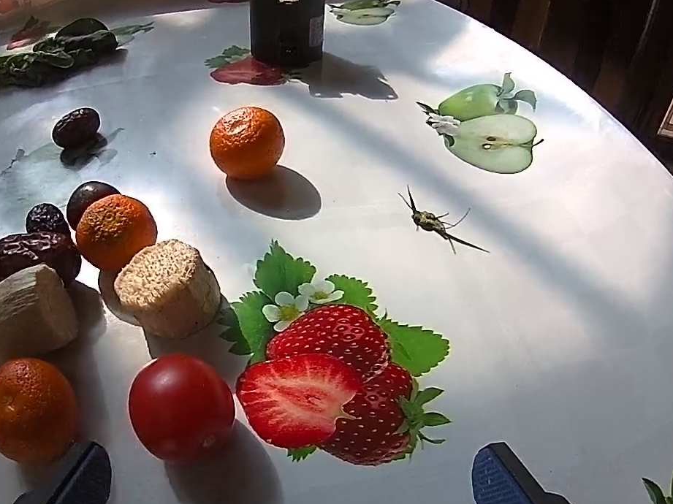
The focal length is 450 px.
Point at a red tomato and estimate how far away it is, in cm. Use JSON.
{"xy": [181, 410], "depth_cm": 11.1}
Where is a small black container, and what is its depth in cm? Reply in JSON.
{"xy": [287, 14], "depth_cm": 26.5}
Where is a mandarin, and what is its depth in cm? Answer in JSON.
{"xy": [246, 142], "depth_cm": 18.4}
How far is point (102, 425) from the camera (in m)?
0.132
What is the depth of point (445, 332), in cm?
15.3
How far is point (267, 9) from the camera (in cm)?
26.5
